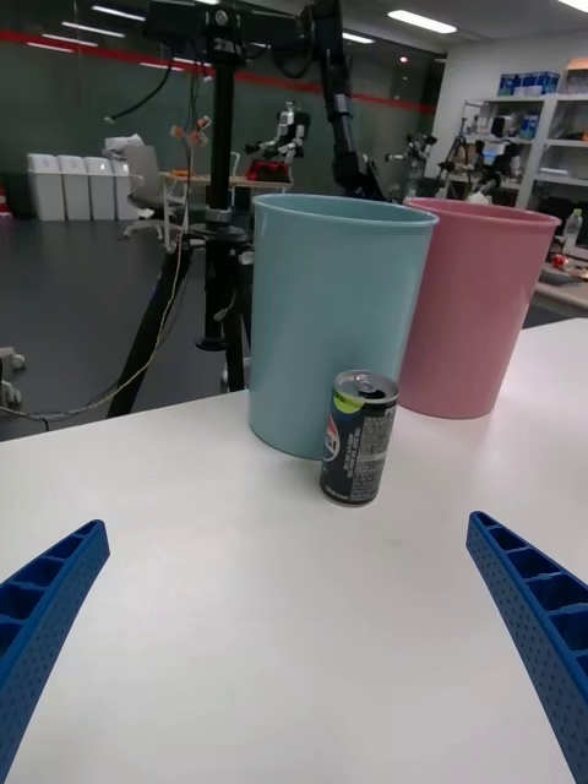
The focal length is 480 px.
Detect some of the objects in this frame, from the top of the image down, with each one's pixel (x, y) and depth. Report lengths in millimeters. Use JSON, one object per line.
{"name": "white shelving unit", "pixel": [548, 104], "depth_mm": 6307}
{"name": "white shelving unit", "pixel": [557, 109], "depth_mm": 6327}
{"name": "white bin", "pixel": [99, 170], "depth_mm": 5745}
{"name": "white bin", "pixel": [75, 175], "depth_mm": 5579}
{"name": "white bin", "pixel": [45, 179], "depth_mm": 5425}
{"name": "gray office chair", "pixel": [147, 183], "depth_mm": 5128}
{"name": "white bin", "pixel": [125, 211], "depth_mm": 6072}
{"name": "pink bin", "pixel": [482, 270], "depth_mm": 473}
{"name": "light blue bin", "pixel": [337, 279], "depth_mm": 376}
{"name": "black soda can", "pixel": [364, 403], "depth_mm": 361}

